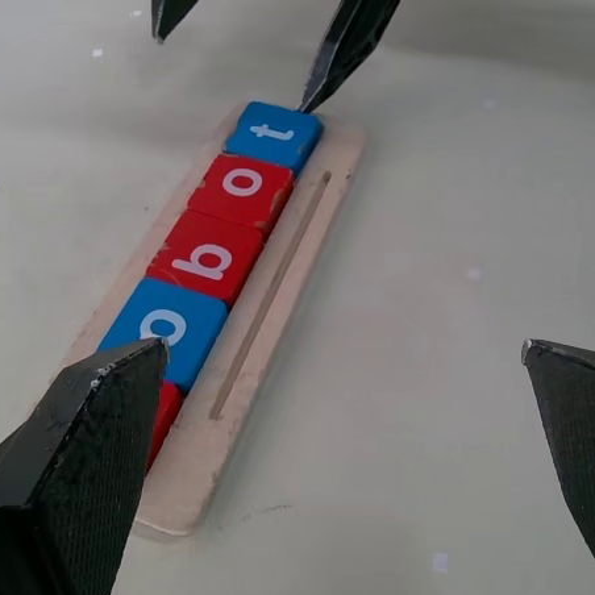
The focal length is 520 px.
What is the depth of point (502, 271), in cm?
17.9
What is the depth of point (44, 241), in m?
0.183
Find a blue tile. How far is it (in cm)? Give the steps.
Position in the image: (173, 312)
Endpoints: (123, 307), (210, 349)
Size in the image = √((210 - 123)² + (349 - 307)²) = 97 px
Physical size ≈ 3.1 cm
Depth = focal length × physical size / size in the image = 520 × 3.1 / 97 = 16.6 cm
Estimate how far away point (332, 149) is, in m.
0.208
